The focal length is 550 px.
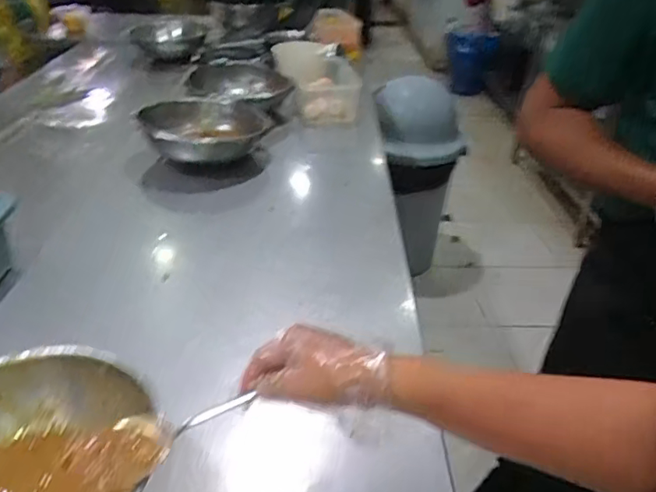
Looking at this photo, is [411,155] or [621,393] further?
[411,155]

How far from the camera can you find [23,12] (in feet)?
6.915

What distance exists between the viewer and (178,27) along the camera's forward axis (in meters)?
2.094

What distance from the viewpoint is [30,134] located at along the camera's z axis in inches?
60.50

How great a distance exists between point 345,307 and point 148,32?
4.027 ft

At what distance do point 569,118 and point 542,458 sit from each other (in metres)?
0.519

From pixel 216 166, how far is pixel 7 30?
60.94 inches

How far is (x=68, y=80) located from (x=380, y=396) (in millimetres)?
2102

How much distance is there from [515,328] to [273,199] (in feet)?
4.916

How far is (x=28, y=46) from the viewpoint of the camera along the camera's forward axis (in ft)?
7.274

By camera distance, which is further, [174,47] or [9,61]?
[9,61]

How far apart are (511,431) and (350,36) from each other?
197.0cm

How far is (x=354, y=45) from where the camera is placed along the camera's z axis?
221.0cm

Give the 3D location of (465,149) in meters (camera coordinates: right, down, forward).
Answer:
(0.576, -0.407, 2.311)

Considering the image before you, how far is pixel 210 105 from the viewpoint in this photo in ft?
4.170

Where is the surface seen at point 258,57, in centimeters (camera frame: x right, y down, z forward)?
(-21.1, -57.0, 166.9)

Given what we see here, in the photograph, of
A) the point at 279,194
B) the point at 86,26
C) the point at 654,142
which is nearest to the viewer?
the point at 654,142

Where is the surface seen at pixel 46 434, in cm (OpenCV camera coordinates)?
(-29.0, 19.4, 56.7)

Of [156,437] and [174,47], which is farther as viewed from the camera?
[174,47]

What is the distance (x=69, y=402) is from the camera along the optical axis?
57.3 cm

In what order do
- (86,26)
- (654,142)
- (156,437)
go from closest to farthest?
(156,437), (654,142), (86,26)

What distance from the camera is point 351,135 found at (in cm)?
141.5

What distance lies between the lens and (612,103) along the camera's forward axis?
67.1 cm
